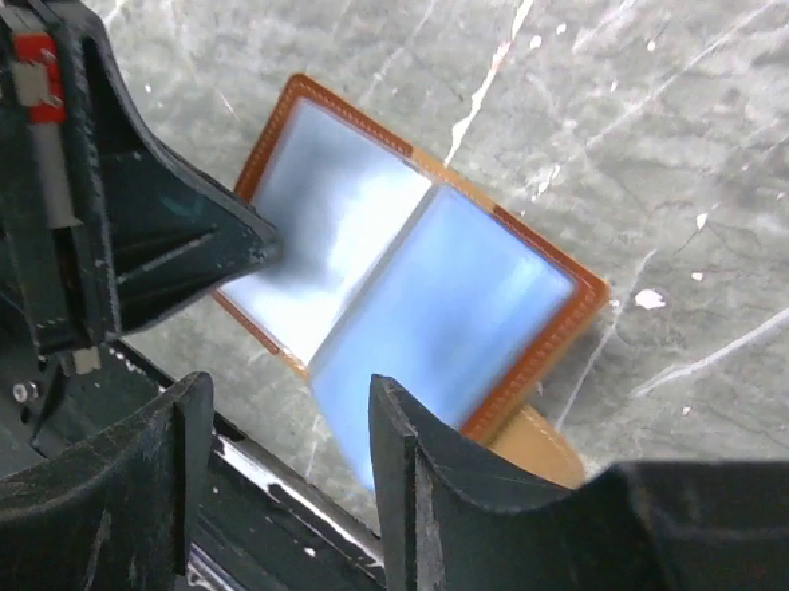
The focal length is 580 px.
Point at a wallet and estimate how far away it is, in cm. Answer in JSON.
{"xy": [417, 291], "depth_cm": 21.9}
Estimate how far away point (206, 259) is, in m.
0.218
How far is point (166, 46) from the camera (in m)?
0.271
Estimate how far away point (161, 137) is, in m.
0.278
